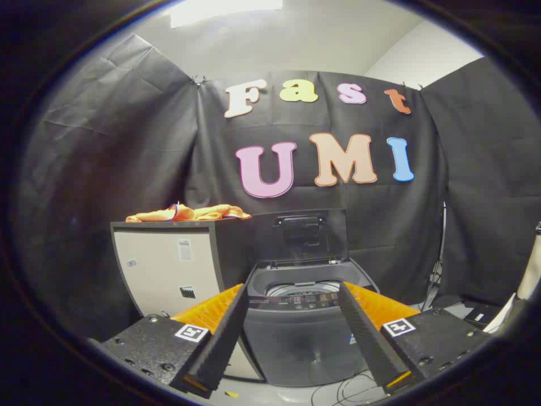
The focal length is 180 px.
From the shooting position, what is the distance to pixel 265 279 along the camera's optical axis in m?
0.551

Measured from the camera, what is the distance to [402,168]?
0.795 meters

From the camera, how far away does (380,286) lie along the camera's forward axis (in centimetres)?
78.8

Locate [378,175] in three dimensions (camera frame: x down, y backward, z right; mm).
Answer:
(-170, -812, 544)

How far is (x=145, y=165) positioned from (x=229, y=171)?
1.435ft

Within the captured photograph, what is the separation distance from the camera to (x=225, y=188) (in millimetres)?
908

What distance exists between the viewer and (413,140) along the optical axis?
787 millimetres

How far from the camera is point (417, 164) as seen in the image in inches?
30.76

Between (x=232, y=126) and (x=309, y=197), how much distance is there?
1.982 ft

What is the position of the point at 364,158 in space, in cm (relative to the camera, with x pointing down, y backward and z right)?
(-26.3, -81.9, 46.7)

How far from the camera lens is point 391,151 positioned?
2.642ft

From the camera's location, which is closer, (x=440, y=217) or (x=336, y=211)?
(x=336, y=211)

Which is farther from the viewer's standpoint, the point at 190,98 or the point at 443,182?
the point at 190,98

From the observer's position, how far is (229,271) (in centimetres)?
43.0

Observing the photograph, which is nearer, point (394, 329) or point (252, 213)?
point (394, 329)

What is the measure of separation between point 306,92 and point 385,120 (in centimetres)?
49.9

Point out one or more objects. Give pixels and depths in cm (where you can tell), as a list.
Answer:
- metal drum [301, 288]
- grey top-loading washing machine [298, 332]
- cabinet [172, 270]: 40.1 cm
- orange cloth [189, 213]: 43.7 cm

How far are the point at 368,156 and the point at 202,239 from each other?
858 millimetres
